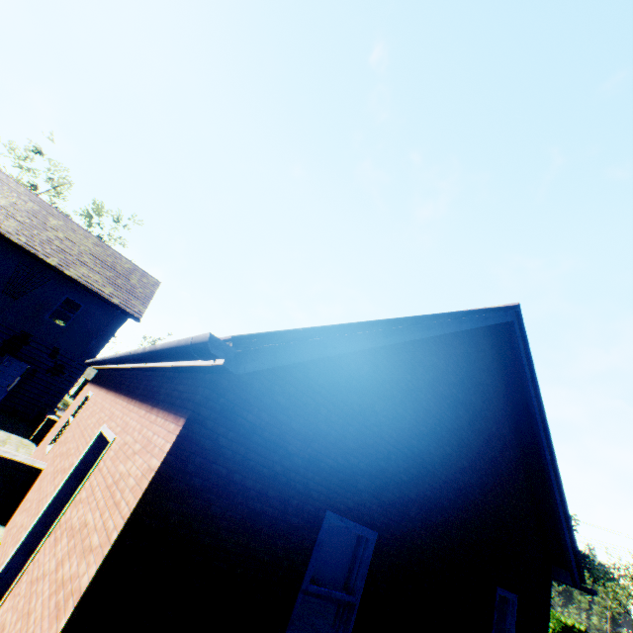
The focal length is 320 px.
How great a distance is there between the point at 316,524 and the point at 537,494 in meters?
7.10

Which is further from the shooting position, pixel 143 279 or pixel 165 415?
pixel 143 279

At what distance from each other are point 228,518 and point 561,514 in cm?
829

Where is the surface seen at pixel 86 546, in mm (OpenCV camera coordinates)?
(-2015, 2015, 2773)

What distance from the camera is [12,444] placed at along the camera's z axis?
10.4 meters

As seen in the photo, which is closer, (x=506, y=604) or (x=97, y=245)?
(x=506, y=604)

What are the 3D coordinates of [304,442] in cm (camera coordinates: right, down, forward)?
(-14, 148, 371)

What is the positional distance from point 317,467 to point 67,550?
8.36ft

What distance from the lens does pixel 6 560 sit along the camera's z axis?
4359 mm

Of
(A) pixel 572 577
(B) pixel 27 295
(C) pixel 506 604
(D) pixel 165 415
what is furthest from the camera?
(B) pixel 27 295

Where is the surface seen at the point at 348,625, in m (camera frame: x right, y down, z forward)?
(0.39, 3.71, 3.80)

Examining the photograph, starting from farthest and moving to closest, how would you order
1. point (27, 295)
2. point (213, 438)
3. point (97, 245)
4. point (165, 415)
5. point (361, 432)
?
point (97, 245)
point (27, 295)
point (361, 432)
point (165, 415)
point (213, 438)

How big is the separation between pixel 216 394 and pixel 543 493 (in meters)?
8.68

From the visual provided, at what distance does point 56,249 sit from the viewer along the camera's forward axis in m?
18.1

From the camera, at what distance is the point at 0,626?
3051 mm

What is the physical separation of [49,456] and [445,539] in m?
8.33

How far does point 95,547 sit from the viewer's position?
2.64 metres

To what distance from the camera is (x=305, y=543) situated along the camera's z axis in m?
3.55

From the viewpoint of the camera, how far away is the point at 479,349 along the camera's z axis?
6906 millimetres

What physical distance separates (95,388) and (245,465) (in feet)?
25.0

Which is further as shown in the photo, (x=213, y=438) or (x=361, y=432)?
(x=361, y=432)

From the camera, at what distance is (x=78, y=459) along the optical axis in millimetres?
4969

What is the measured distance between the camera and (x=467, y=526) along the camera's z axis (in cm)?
571
